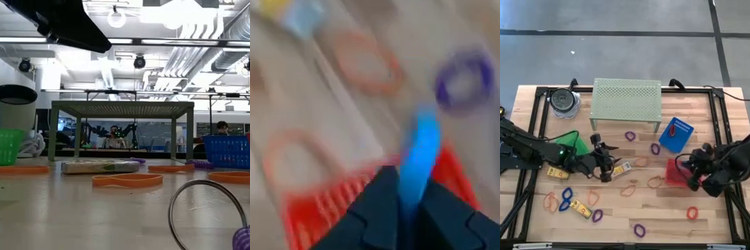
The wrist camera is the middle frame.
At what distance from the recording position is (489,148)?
29.0 centimetres

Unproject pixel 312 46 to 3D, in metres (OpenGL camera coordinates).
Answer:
(-0.059, 0.074, -0.336)

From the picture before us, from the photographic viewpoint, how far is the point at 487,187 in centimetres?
27.8

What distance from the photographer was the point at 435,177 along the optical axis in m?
0.235

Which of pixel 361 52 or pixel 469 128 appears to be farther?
pixel 361 52

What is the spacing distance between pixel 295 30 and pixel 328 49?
35mm

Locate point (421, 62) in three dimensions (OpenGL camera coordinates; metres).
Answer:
(0.042, 0.056, -0.323)

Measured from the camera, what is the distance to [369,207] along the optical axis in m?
0.076

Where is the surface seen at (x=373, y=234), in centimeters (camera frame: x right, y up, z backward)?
(0.0, -2.0, -6.4)

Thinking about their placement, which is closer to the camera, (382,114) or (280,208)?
(280,208)

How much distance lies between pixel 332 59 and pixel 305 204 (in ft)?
0.493

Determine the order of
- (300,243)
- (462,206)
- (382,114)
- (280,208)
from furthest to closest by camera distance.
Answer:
(382,114) → (280,208) → (300,243) → (462,206)

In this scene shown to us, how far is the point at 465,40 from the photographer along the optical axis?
1.083 feet

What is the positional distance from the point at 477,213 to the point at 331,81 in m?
0.260

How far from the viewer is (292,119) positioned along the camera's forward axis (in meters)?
0.307

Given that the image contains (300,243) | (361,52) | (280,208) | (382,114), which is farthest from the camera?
(361,52)

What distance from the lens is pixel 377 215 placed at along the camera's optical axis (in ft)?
0.238

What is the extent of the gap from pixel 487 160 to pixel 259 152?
7.27 inches

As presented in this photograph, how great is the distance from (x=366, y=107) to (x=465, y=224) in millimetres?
244

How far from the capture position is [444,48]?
32.8 centimetres

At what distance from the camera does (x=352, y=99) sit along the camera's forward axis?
1.024 feet

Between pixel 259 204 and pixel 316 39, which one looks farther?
pixel 316 39
